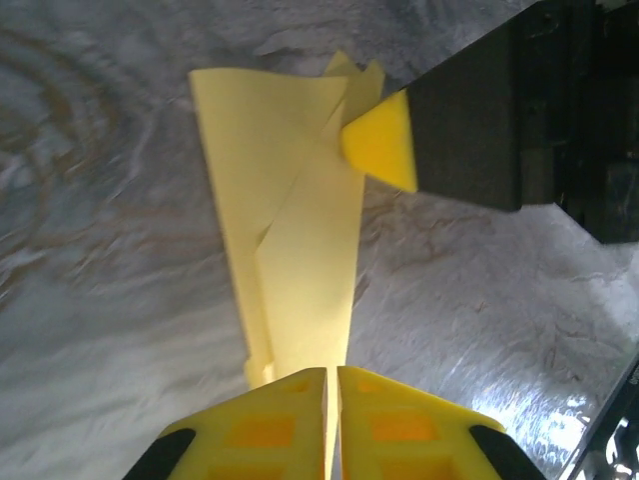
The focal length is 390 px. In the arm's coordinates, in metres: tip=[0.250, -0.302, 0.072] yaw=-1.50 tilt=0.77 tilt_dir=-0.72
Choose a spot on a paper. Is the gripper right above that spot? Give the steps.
Paper: pixel (287, 190)
Spot straight below the gripper: (241, 347)
Offset right in the image ~ 0.016 m
Offset up in the image ~ 0.057 m
Image right, in the arm's axes = (cos(yaw), sin(yaw)) = (cos(-1.50), sin(-1.50)) = (0.071, -0.997)
Image up, in the arm's axes = (-sin(yaw), cos(yaw)) = (0.997, 0.071)
Move = offset right * image right + offset up * image up = 0.016 * (0.071, -0.997) + 0.057 * (0.997, 0.071) = (0.058, -0.012) m
New position = tip + move = (0.250, -0.302) + (0.058, -0.012) = (0.308, -0.314) m
Distance to move = sqrt(0.058**2 + (-0.012)**2) = 0.059 m
Lined up (within 0.02 m)? 0.059 >= 0.02, so no
